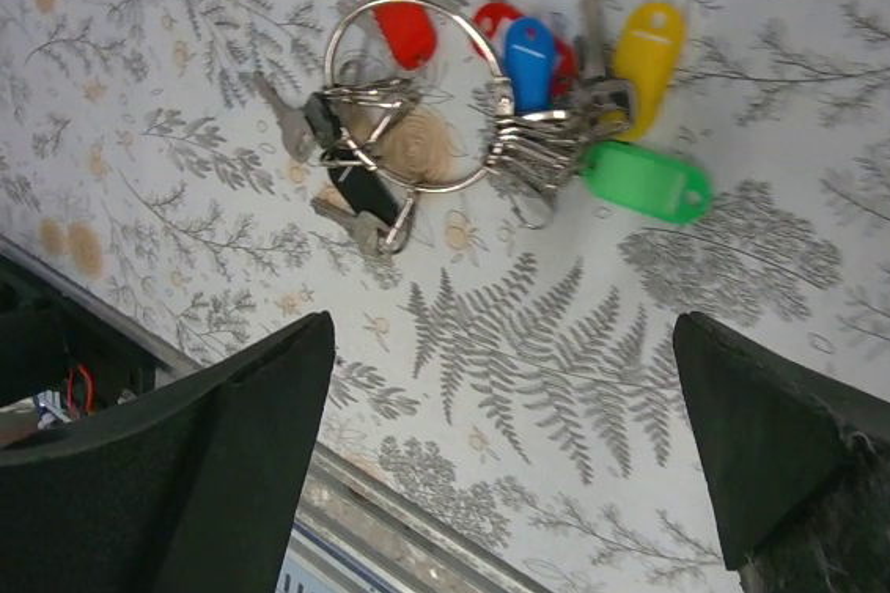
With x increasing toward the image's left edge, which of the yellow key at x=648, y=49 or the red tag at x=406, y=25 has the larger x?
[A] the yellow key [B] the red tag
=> [B] the red tag
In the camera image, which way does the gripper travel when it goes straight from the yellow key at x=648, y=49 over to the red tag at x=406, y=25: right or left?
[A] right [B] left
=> [B] left
